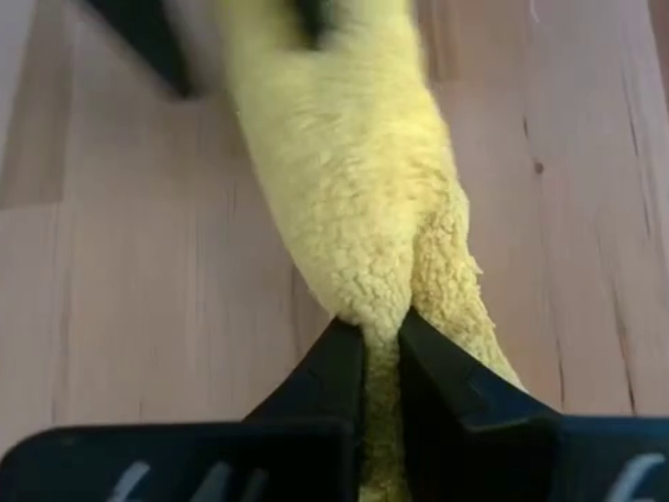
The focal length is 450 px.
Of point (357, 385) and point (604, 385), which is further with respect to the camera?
point (604, 385)

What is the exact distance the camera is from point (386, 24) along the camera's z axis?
10.9 centimetres

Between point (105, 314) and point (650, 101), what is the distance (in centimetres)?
13.5

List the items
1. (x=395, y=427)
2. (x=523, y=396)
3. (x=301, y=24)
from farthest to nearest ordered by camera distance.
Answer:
1. (x=301, y=24)
2. (x=395, y=427)
3. (x=523, y=396)

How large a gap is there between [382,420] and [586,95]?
0.081 m

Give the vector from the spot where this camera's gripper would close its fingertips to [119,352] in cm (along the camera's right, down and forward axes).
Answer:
(-6.4, 0.6, 0.3)

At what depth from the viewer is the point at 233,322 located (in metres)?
0.106

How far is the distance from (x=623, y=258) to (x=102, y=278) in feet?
0.397

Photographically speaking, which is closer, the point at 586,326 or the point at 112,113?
the point at 586,326

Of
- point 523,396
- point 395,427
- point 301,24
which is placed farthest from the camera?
point 301,24

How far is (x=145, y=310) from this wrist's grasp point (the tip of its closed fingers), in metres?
0.057

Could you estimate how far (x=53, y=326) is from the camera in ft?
0.386

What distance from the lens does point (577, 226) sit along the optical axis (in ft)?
0.310

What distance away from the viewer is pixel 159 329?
110mm

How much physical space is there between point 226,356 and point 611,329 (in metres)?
0.082

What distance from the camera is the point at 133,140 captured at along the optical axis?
0.117 meters

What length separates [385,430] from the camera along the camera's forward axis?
88 millimetres

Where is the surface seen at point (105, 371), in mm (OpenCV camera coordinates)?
(-58, 30, 113)

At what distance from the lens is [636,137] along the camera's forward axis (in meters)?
0.095

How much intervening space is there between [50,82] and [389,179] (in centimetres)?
10.0

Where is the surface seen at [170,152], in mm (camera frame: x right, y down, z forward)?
(-41, -25, 114)

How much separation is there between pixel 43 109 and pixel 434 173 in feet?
0.357

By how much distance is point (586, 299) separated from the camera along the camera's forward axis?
0.301ft

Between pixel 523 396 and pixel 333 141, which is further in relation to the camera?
pixel 333 141

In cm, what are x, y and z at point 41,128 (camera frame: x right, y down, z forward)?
(-8.2, -3.4, 12.5)

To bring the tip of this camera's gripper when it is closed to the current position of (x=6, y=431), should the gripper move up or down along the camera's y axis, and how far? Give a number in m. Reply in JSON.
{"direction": "down", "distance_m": 0.029}

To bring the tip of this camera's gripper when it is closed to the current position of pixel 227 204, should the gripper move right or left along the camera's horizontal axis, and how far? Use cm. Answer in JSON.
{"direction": "left", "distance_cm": 3.5}
